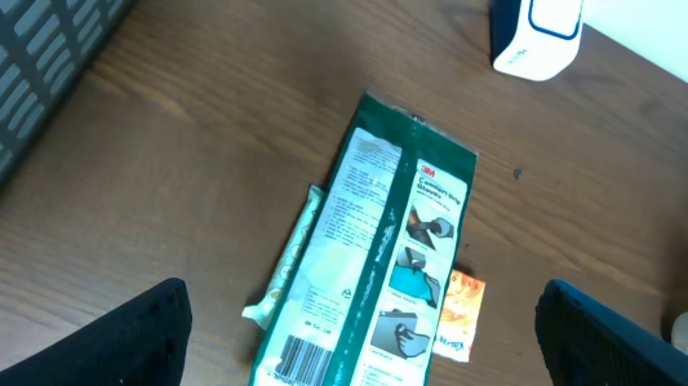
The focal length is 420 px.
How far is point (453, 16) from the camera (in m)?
0.51
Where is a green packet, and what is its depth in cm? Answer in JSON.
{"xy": [350, 335], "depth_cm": 32.4}
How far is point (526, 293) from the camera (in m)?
0.44
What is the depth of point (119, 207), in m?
0.33
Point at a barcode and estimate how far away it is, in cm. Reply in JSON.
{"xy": [303, 358], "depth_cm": 30.8}
